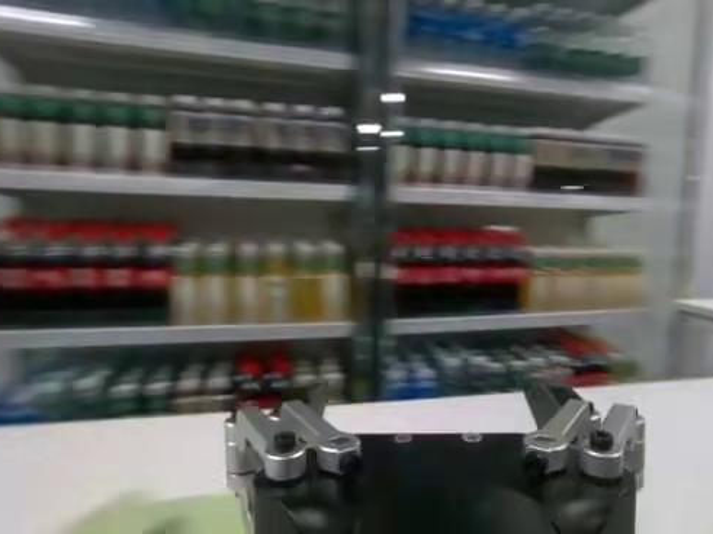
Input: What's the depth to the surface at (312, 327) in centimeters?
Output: 116
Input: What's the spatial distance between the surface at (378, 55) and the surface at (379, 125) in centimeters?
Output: 16
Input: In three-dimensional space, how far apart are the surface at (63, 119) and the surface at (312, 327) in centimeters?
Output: 71
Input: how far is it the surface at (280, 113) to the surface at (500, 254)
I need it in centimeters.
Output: 68
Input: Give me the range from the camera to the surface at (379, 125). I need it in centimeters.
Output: 109
